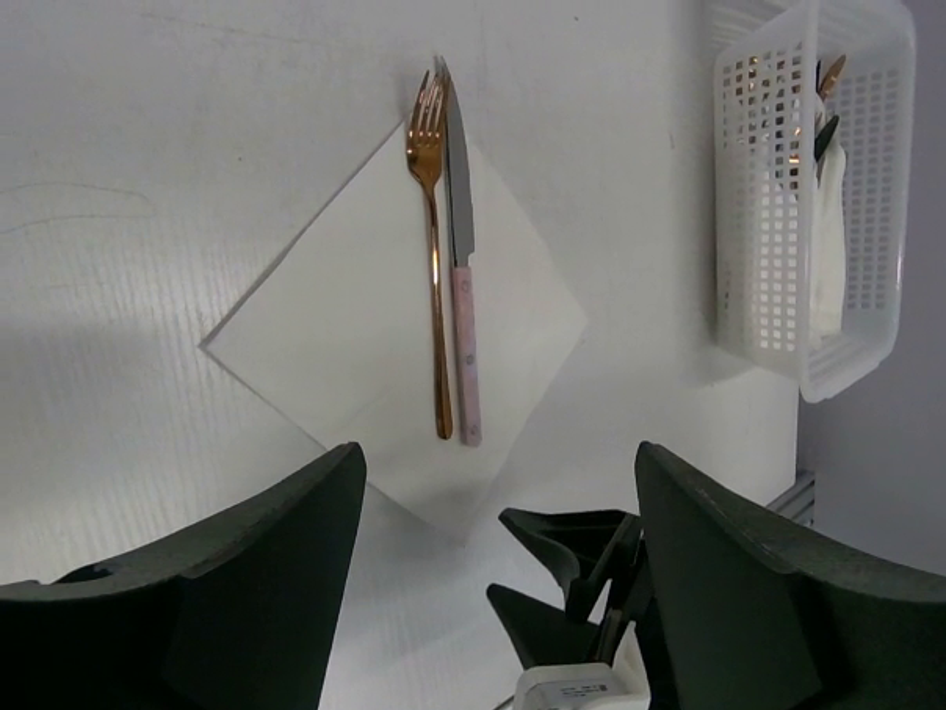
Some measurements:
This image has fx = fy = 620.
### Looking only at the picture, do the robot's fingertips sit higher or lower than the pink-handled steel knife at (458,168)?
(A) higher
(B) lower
(B) lower

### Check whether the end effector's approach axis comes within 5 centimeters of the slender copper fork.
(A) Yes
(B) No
(B) No

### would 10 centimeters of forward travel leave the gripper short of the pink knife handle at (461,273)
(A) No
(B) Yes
(B) Yes

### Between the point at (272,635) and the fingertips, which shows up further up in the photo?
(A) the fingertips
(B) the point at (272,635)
(A) the fingertips

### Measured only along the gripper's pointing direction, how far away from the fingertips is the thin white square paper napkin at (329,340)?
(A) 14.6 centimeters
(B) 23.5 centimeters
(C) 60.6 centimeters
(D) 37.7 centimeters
(A) 14.6 centimeters

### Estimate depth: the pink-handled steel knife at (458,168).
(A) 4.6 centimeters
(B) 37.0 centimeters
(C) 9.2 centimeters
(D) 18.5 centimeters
(B) 37.0 centimeters

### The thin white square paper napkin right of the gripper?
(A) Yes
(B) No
(B) No

